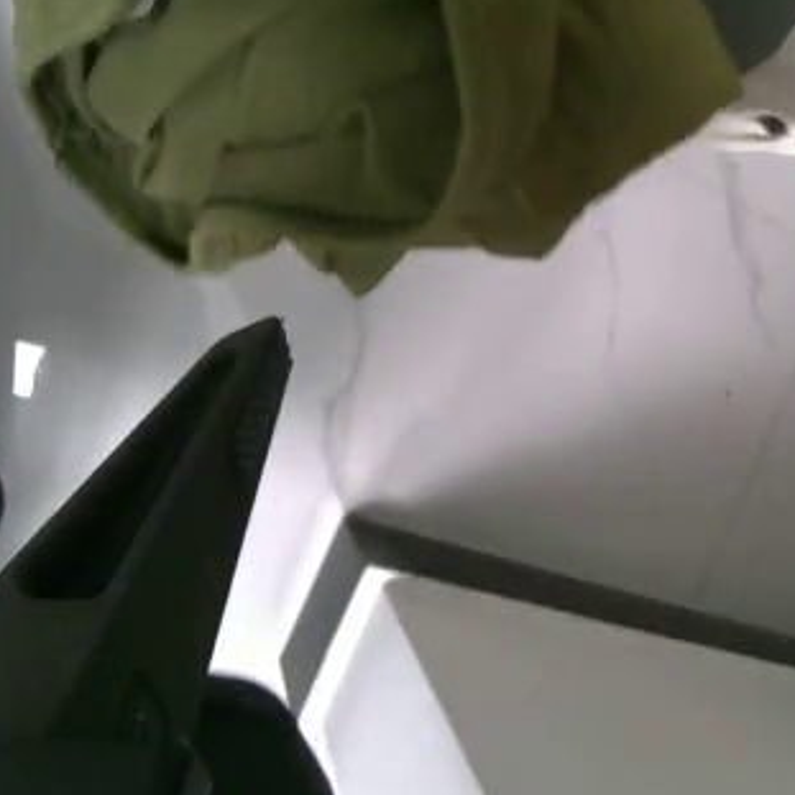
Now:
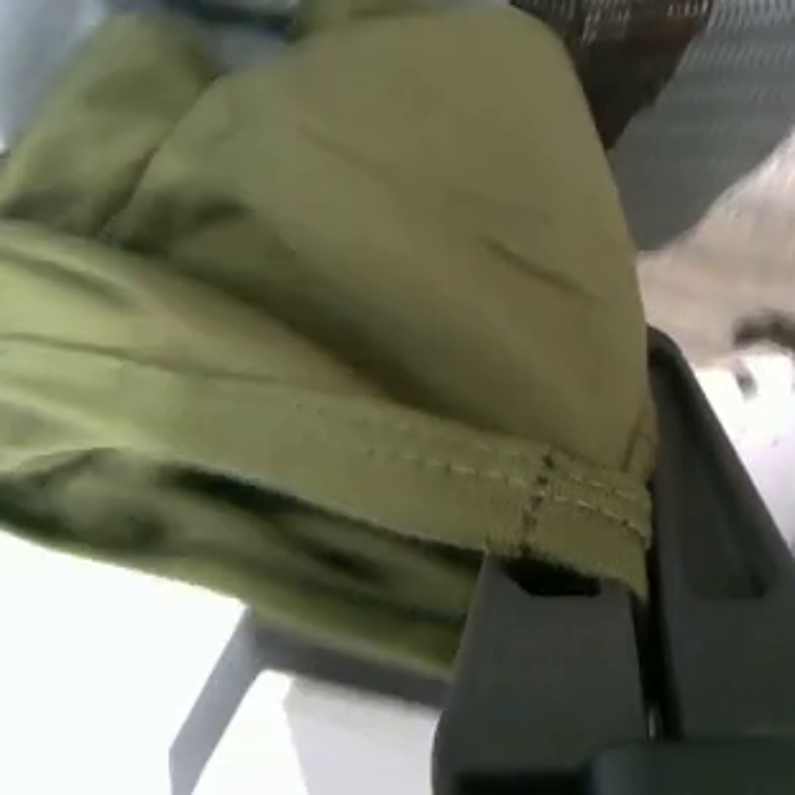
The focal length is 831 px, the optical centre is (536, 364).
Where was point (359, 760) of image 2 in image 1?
[469, 638]
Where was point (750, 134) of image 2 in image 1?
out of view
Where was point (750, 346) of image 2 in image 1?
out of view
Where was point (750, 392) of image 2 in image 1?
out of view
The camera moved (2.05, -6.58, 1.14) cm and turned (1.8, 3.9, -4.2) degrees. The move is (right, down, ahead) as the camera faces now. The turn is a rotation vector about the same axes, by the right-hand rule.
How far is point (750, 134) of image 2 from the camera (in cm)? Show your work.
Same point in image 1: out of view, so can't triangulate
Estimated depth ≈ 45.1 cm
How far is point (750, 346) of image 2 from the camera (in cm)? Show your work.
Same point in image 1: out of view, so can't triangulate
Estimated depth ≈ 27.8 cm
